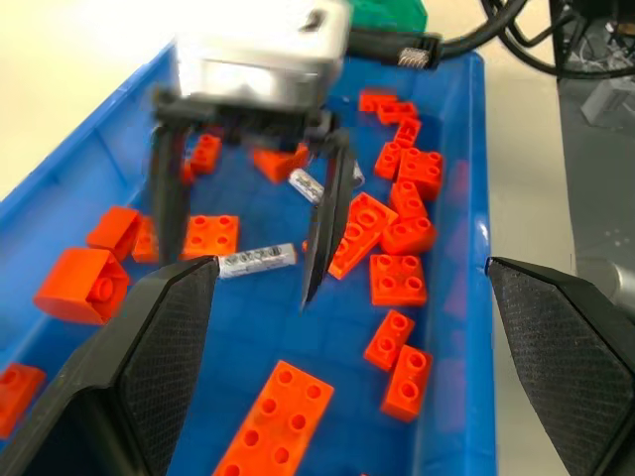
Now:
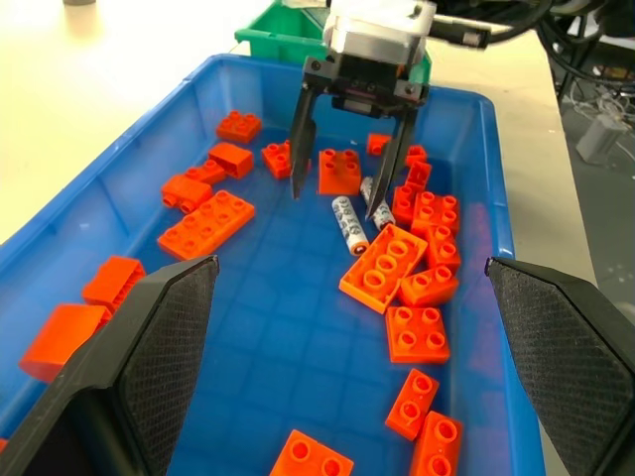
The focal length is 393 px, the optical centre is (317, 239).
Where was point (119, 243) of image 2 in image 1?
[119, 194]
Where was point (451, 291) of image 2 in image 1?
[431, 239]
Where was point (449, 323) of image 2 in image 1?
[428, 269]
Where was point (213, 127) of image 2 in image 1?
hidden
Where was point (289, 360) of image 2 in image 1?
[278, 301]
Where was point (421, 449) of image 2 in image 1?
[393, 376]
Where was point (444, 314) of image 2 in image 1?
[422, 261]
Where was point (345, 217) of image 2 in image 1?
hidden
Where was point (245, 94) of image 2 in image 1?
hidden
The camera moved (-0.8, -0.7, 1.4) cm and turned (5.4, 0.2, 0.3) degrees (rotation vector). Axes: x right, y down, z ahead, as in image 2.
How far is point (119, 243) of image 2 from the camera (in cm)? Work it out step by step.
In image 1: (119, 194)
Lens distortion: small
With the camera's turn undone = (119, 194) rotated by (-5.4, -0.2, -0.3) degrees = (118, 232)
Parallax in y = 232 − 243 = -11 px
Pixels from centre = 232 − 239 = -7 px
Depth = (focal length × move down − pixels from centre × move ahead) ÷ parallax = (393 × (-0.7) − (-7) × 1.4) ÷ (-11) = (-275.1 − (-9.8)) ÷ (-11) = -265.3 ÷ (-11) = 24.1 cm
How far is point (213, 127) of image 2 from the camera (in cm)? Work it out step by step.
In image 1: hidden, so can't triangulate
Estimated depth ≈ 32.5 cm
